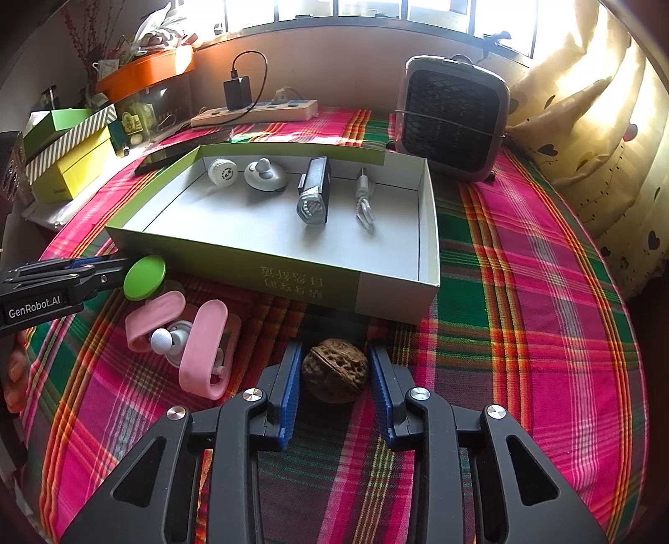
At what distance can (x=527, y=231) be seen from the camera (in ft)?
0.65

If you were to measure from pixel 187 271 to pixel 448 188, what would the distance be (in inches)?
9.69

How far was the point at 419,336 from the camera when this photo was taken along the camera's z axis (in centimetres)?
13.4

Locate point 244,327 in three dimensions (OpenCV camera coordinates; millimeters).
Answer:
(-49, 26, 137)

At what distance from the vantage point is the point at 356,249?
0.566ft

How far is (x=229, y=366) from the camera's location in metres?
0.12

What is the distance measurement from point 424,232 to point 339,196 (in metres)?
0.08

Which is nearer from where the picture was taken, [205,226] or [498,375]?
[498,375]

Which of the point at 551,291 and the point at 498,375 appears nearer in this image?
the point at 498,375

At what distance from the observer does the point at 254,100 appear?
1.583 ft

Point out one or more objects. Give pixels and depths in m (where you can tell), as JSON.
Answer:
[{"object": "grey knob", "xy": [264, 175], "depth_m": 0.205}, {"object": "green disc", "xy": [144, 278], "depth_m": 0.121}, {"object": "white round cap", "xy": [223, 171], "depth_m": 0.215}, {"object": "white cable", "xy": [364, 201]}, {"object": "black lamp", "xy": [314, 196], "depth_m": 0.169}, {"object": "open cardboard box", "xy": [310, 286], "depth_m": 0.130}]

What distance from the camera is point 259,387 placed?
85 mm

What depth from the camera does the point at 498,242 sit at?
0.18 m

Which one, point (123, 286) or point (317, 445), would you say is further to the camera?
point (123, 286)

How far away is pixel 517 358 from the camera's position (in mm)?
121

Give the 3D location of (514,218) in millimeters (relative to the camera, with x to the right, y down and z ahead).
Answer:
(186, -64, 210)

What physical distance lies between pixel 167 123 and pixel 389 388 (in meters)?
0.71

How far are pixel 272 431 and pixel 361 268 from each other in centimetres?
11.5
